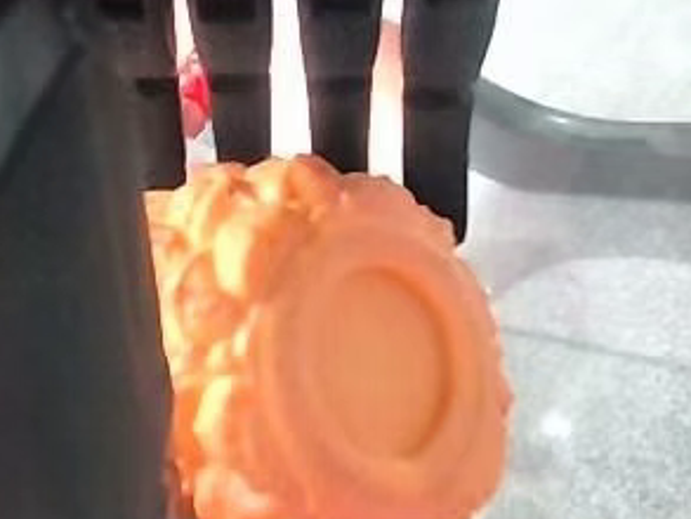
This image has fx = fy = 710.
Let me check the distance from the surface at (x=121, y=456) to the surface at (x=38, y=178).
28 mm.

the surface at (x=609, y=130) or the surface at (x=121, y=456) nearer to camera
The surface at (x=121, y=456).

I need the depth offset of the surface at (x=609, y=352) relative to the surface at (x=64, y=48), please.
537 mm.

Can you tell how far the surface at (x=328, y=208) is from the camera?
122 mm.

